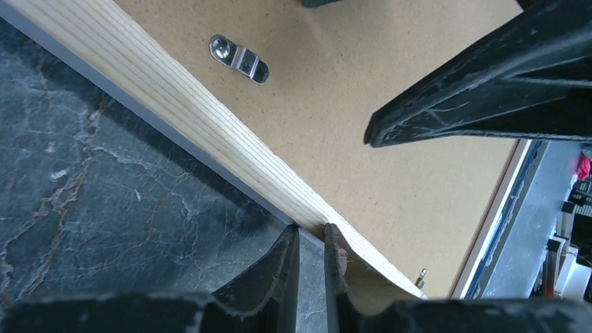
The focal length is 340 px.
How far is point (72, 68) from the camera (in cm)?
8.7
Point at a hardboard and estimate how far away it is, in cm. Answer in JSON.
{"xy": [347, 51], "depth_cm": 14.5}
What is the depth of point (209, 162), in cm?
10.8
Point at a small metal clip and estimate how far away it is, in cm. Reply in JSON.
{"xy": [230, 54], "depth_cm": 10.7}
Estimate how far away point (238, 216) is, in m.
0.138
